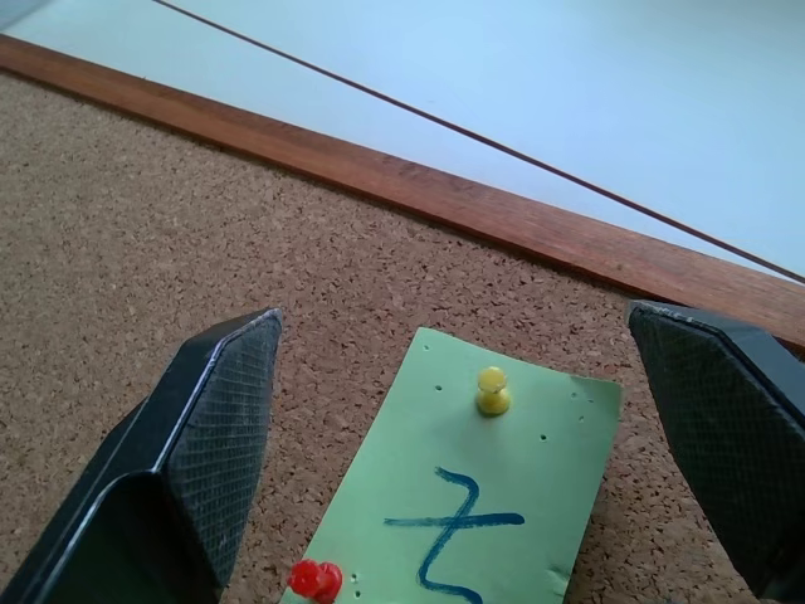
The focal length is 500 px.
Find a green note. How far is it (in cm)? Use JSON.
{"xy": [496, 491], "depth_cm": 10.7}
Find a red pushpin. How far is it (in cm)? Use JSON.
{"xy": [315, 581], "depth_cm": 9.1}
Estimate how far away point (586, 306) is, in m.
0.129
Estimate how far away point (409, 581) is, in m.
0.100
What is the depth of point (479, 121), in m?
0.177
